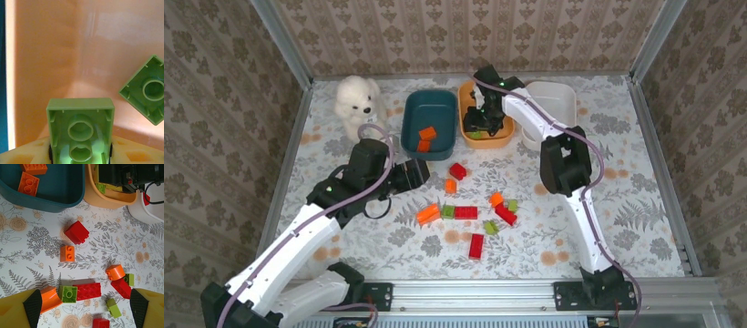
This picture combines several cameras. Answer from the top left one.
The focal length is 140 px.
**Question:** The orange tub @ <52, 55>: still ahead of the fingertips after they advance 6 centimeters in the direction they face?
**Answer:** no

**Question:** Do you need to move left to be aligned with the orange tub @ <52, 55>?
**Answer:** yes

